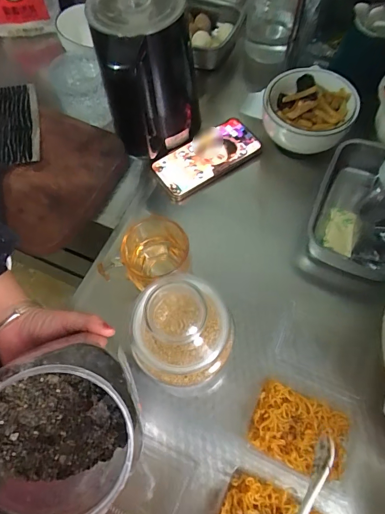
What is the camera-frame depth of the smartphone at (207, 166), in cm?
54.0
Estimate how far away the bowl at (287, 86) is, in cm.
52.3
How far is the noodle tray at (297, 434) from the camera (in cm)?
37.4
